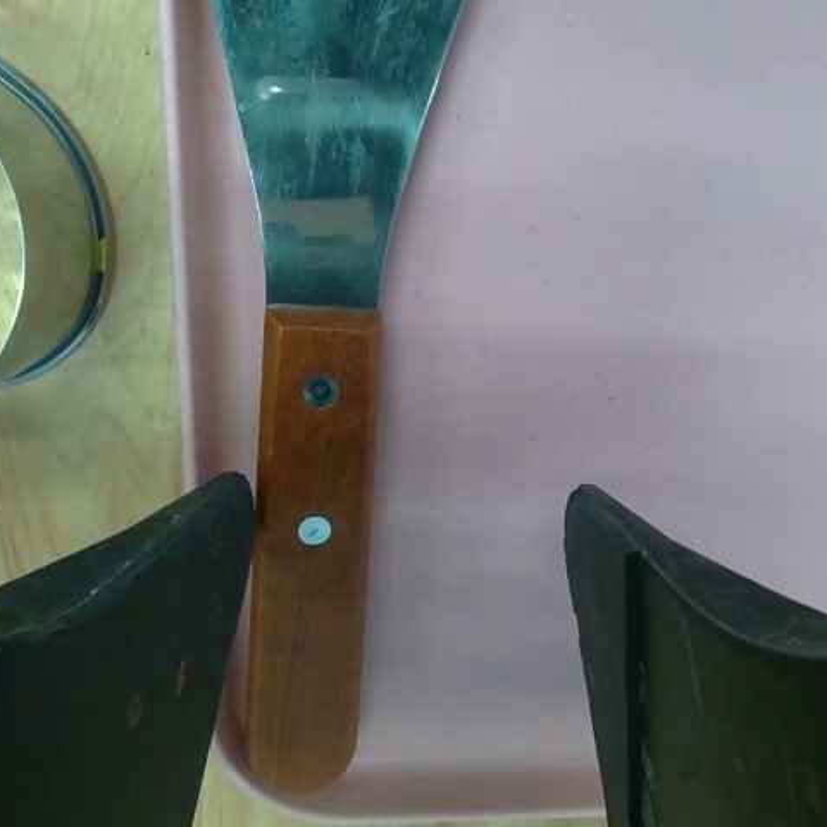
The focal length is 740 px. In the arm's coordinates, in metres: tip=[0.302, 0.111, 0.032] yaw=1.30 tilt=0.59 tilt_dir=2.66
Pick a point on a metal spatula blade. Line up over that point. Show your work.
Metal spatula blade: pixel (333, 59)
Going straight down, the gripper lands at: (398, 466)
Gap right in the image ≈ -0.010 m
Gap up in the image ≈ 0.082 m
Image right, in the arm's axes = (cos(yaw), sin(yaw)) = (cos(1.30), sin(1.30)) = (0.267, 0.964)
Image up, in the arm's axes = (-sin(yaw), cos(yaw)) = (-0.964, 0.267)
Move = gap right · image right + gap up · image up = -0.010 · (0.267, 0.964) + 0.082 · (-0.964, 0.267) = (-0.082, 0.012) m
New position = tip + move = (0.302, 0.111) + (-0.082, 0.012) = (0.220, 0.123) m
Distance to move = √((-0.082)² + 0.012²) = 0.083 m
Lined up to begin with (within 0.02 m)? 0.083 ≥ 0.02, so no
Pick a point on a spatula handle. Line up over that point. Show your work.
Spatula handle: pixel (323, 340)
Going straight down, the gripper lands at: (398, 466)
Gap right in the image ≈ -0.015 m
Gap up in the image ≈ 0.032 m
Image right, in the arm's axes = (cos(yaw), sin(yaw)) = (cos(1.30), sin(1.30)) = (0.267, 0.964)
Image up, in the arm's axes = (-sin(yaw), cos(yaw)) = (-0.964, 0.267)
Move = gap right · image right + gap up · image up = -0.015 · (0.267, 0.964) + 0.032 · (-0.964, 0.267) = (-0.035, -0.006) m
New position = tip + move = (0.302, 0.111) + (-0.035, -0.006) = (0.267, 0.105) m
Distance to move = √((-0.035)² + (-0.006)²) = 0.036 m
Lined up to begin with (within 0.02 m)? 0.036 ≥ 0.02, so no
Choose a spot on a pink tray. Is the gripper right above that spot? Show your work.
Pink tray: pixel (779, 300)
Going straight down, the gripper lands at: (398, 466)
Gap right in the image ≈ 0.084 m
Gap up in the image ≈ 0.035 m
Image right, in the arm's axes = (cos(yaw), sin(yaw)) = (cos(1.30), sin(1.30)) = (0.267, 0.964)
Image up, in the arm's axes = (-sin(yaw), cos(yaw)) = (-0.964, 0.267)
Move = gap right · image right + gap up · image up = 0.084 · (0.267, 0.964) + 0.035 · (-0.964, 0.267) = (-0.011, 0.090) m
New position = tip + move = (0.302, 0.111) + (-0.011, 0.090) = (0.291, 0.201) m
Distance to move = √((-0.011)² + 0.090²) = 0.091 m
Lined up (within 0.02 m)? 0.091 ≥ 0.02, so no
